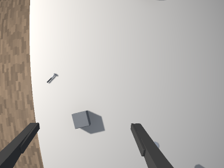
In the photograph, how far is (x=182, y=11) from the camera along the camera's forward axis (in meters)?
0.373

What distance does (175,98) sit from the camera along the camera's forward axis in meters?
0.343

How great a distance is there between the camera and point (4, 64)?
1.143m

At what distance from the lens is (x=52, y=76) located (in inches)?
13.00

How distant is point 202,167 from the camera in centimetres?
32.6

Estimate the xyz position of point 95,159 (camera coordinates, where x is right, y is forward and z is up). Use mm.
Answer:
(-33, 318, -164)

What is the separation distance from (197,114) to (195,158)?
109mm

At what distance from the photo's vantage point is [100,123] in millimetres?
328

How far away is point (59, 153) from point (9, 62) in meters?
1.175

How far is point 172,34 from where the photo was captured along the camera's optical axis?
362 mm

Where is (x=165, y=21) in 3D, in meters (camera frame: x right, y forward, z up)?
(0.137, 0.365, 0.156)

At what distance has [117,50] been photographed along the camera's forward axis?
0.349 meters

